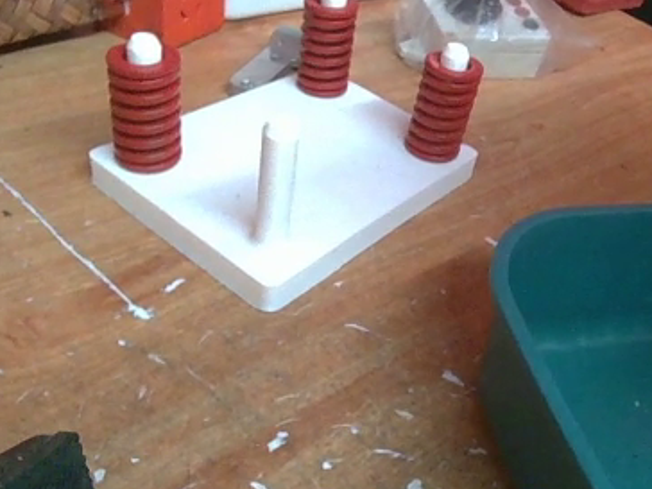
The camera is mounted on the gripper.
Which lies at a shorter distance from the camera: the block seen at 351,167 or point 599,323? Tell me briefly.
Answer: point 599,323
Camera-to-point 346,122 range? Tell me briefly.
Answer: 381 mm.
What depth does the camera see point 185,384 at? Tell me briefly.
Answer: Estimated at 261 mm.
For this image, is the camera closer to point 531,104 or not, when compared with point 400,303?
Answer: no
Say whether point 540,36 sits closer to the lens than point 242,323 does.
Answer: no
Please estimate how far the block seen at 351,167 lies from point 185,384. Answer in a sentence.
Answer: That's roughly 141 mm.
